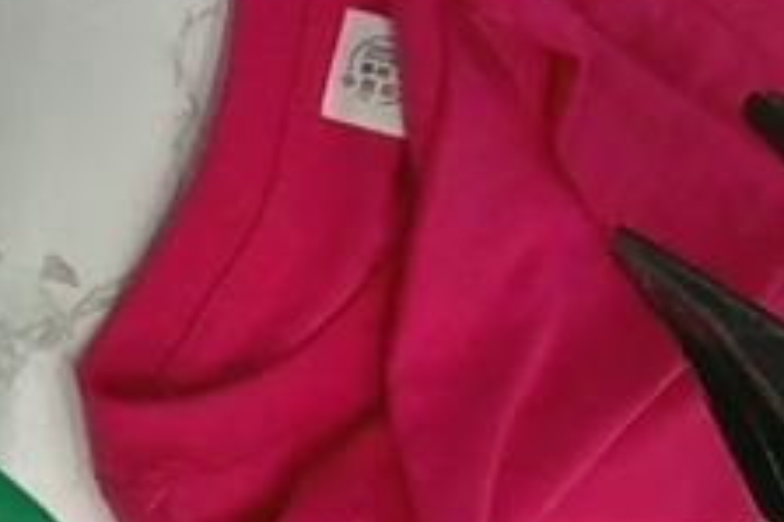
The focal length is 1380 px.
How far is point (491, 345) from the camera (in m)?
0.357
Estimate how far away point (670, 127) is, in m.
0.380
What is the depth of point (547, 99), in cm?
34.3
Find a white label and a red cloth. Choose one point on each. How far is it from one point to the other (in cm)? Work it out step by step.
White label: pixel (369, 68), depth: about 31.8 cm
Red cloth: pixel (376, 373), depth: about 34.2 cm
Difference across the image: about 6.9 cm
Depth difference = 34.2 - 31.8 = 2.4 cm
Total distance = sqrt(difference across the image^2 + depth difference^2) = sqrt(6.9^2 + 2.4^2) = 7.3 cm
